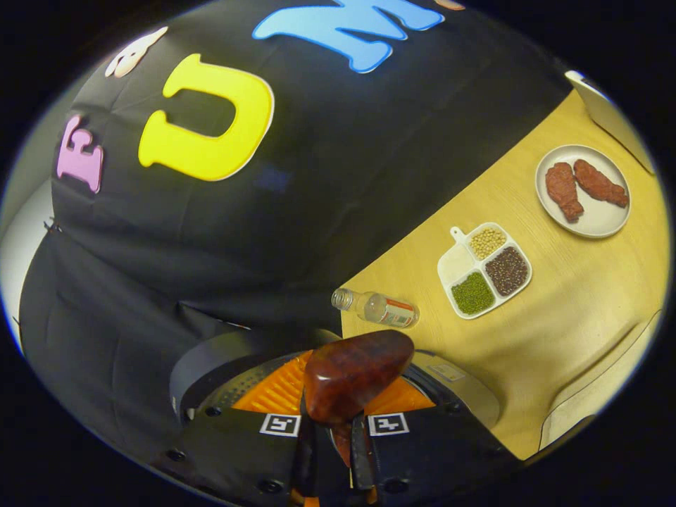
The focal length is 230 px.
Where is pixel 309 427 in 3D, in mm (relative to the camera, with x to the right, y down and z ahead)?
(-10, 77, 62)

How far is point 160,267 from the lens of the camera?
22.53 inches

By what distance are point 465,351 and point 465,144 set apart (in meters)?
0.491

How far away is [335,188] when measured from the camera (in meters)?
0.477

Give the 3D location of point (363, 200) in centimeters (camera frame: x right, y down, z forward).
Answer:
(6.0, -13.9, 50.5)

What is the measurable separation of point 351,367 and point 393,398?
0.137 feet

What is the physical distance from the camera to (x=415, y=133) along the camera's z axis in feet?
1.280

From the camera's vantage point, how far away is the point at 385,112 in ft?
1.172

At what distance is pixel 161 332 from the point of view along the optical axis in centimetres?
60.0

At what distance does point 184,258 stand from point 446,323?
2.368ft

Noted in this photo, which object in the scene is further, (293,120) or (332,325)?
(332,325)

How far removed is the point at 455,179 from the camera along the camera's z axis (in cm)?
46.6

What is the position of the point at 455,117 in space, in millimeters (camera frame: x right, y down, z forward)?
(259, -339, 353)

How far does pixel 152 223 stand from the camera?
47.5 centimetres

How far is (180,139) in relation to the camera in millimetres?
333

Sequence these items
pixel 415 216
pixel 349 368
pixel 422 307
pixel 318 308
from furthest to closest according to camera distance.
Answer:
pixel 318 308, pixel 415 216, pixel 422 307, pixel 349 368

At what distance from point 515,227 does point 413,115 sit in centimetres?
31.7

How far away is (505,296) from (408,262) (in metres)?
0.271

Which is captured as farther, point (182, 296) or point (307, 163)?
point (182, 296)

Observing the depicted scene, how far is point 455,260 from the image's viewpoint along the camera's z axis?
40.1cm

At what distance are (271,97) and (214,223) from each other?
364 mm

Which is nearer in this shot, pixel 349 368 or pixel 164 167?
pixel 349 368

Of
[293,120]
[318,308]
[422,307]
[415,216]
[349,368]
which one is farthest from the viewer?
[318,308]
